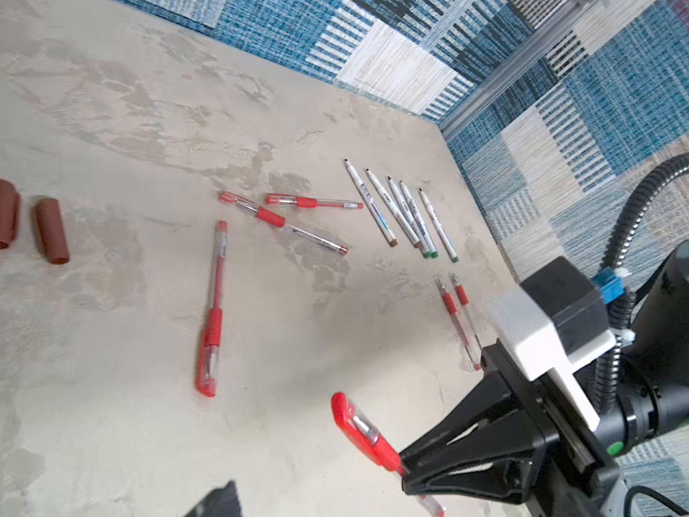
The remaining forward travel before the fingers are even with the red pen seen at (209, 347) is 18 cm.
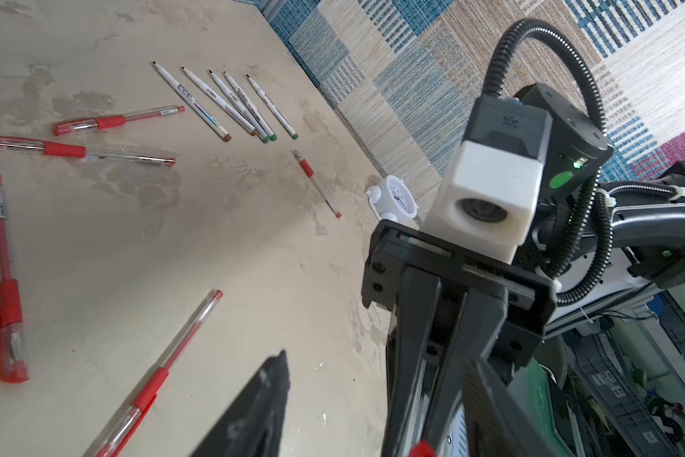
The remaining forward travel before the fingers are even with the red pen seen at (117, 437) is 8 cm.
